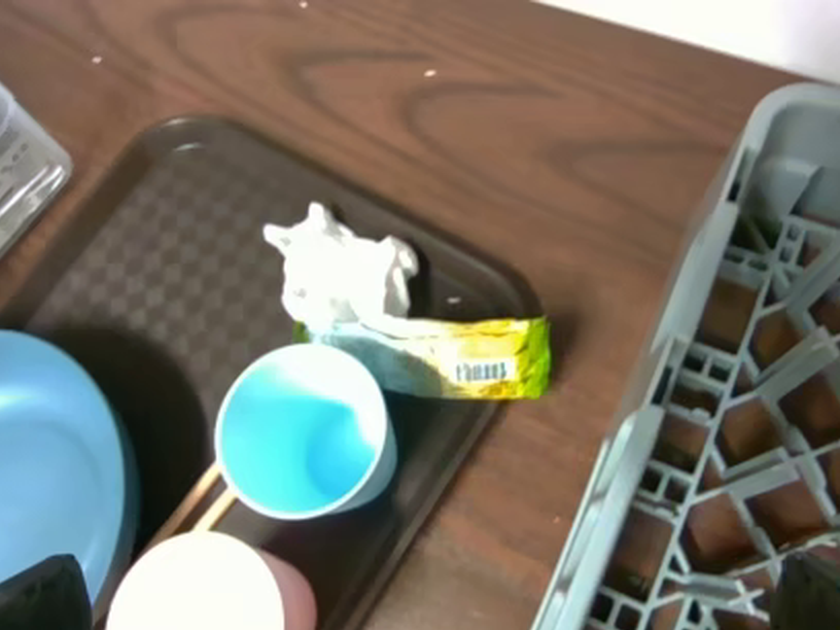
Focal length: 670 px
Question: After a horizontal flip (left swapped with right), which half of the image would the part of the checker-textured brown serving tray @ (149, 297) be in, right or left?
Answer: Right

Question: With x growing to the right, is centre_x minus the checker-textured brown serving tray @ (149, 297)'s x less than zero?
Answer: No

